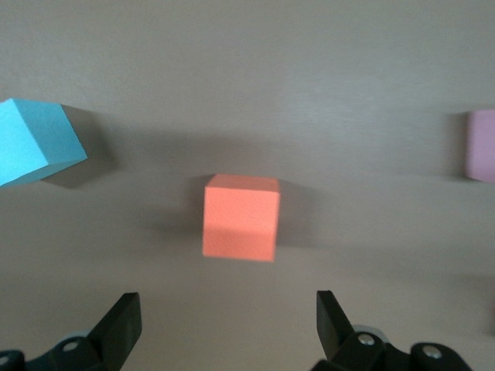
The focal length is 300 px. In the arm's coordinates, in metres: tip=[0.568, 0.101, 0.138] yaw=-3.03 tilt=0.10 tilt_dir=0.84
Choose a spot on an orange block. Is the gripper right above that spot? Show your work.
Orange block: pixel (240, 217)
Going straight down, the gripper lands at: (241, 247)
Offset right in the picture ≈ 0.000 m
Offset up in the picture ≈ 0.024 m
Picture right, in the arm's axes = (cos(yaw), sin(yaw)) = (cos(-3.03), sin(-3.03)) = (-0.994, -0.111)
Picture up, in the arm's axes = (-sin(yaw), cos(yaw)) = (0.111, -0.994)
Move = offset right × picture right + offset up × picture up = 0.000 × (-0.994, -0.111) + 0.024 × (0.111, -0.994) = (0.003, -0.024) m
New position = tip + move = (0.568, 0.101) + (0.003, -0.024) = (0.571, 0.077) m
Distance to move = √(0.003² + (-0.024)²) = 0.024 m
Lined up (within 0.02 m)? 0.024 ≥ 0.02, so no
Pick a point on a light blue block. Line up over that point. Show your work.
Light blue block: pixel (35, 139)
Going straight down, the gripper lands at: (241, 247)
Offset right in the picture ≈ -0.171 m
Offset up in the picture ≈ 0.086 m
Picture right, in the arm's axes = (cos(yaw), sin(yaw)) = (cos(-3.03), sin(-3.03)) = (-0.994, -0.111)
Picture up, in the arm's axes = (-sin(yaw), cos(yaw)) = (0.111, -0.994)
Move = offset right × picture right + offset up × picture up = -0.171 × (-0.994, -0.111) + 0.086 × (0.111, -0.994) = (0.180, -0.067) m
New position = tip + move = (0.568, 0.101) + (0.180, -0.067) = (0.748, 0.034) m
Distance to move = √(0.180² + (-0.067)²) = 0.192 m
Lined up before moving (within 0.02 m)? 0.192 ≥ 0.02, so no
